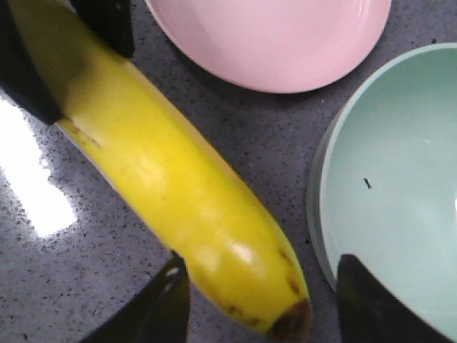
How far do you have to raise or lower the gripper, in its own frame, to point straight at the banana located at (166, 163) in centimetres? 2.2 centimetres up
Need the left-right offset of the bowl located at (431, 188) wrt the fingertips. Measure in centimetres. 13.9 centimetres to the right
How far must I translate sideways so my jaws align with the banana located at (166, 163) in centimetres? 3.4 centimetres to the left
What is the forward (approach-axis) distance from the jaw tips to the plate located at (268, 19) in centimetres? About 24.3 centimetres
For alignment with the plate located at (268, 19), how should the TCP move sideways and vertically in the tool frame in centimetres? 0.7 centimetres to the right; 6.8 centimetres up
What's the approach-axis offset to the banana located at (166, 163) from the fingertips in centimetres? About 4.2 centimetres
